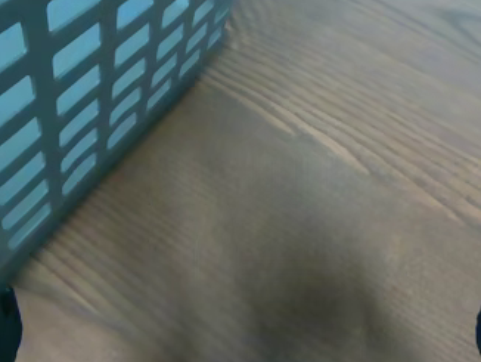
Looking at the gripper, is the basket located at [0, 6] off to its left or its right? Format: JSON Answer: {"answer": "left"}
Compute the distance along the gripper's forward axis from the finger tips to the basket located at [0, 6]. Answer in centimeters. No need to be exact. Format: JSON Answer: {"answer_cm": 6}
